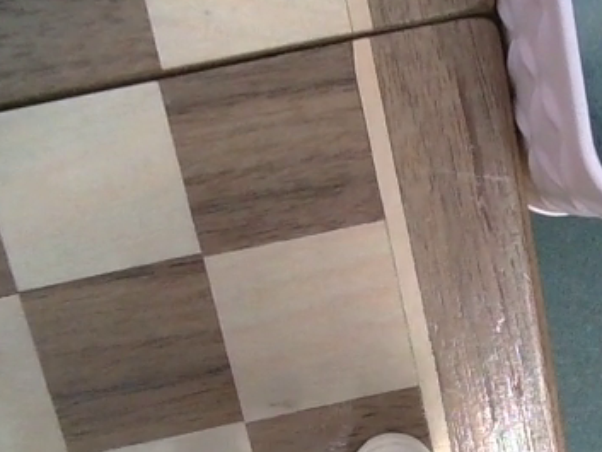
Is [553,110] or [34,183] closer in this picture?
[553,110]

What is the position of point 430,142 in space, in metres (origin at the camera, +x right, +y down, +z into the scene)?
(0.021, -0.013, 0.108)

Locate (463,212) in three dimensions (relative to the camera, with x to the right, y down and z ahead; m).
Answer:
(0.027, -0.002, 0.109)

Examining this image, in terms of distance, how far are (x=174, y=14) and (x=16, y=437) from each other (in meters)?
0.074

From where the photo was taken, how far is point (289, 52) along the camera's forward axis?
0.360 ft

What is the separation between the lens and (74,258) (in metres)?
0.114

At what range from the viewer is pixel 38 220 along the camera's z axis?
114 millimetres

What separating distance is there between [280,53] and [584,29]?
0.197 ft

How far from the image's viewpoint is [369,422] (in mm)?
112

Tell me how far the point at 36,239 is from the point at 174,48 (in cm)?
3.8

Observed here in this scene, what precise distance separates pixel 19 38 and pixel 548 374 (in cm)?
10.1

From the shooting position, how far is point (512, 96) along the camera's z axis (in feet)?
0.360

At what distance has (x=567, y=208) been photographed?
108 mm

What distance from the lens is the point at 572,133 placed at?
0.085 metres

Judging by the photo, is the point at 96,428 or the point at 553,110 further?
the point at 96,428

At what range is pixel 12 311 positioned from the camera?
0.377 ft

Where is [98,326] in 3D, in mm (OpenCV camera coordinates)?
(-33, 17, 114)

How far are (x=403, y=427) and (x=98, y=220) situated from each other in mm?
61

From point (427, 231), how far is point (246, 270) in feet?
0.100

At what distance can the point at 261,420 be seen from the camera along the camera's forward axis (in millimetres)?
114

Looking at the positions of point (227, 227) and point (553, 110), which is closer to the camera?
point (553, 110)
